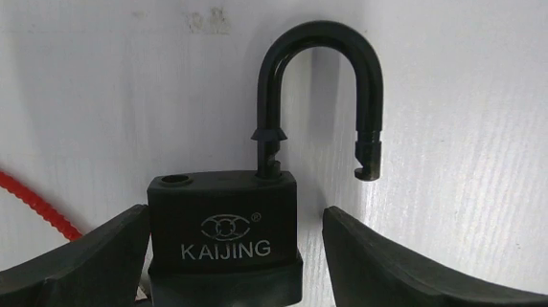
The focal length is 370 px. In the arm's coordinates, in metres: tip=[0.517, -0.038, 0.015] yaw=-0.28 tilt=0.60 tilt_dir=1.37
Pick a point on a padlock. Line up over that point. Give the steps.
Padlock: at (223, 226)
Going straight down, the gripper lands at: (234, 211)
Offset right in the picture ≈ -0.001 m
Offset up in the picture ≈ 0.005 m (measured parallel to the ground, though from here the point appears below the landing spot)
Picture right, in the arm's axes = (cos(yaw), sin(yaw)) = (cos(-0.28), sin(-0.28)) = (0.961, -0.276)
Picture up, in the arm's axes = (-sin(yaw), cos(yaw)) = (0.276, 0.961)
Move = offset right × picture right + offset up × picture up = -0.001 × (0.961, -0.276) + 0.005 × (0.276, 0.961) = (0.000, 0.005) m
New position = tip + move = (0.517, -0.038) + (0.000, 0.005) = (0.517, -0.033) m
Length of the move = √(0.000² + 0.005²) = 0.005 m
Lined up already (within 0.02 m)? 0.005 < 0.02, so yes
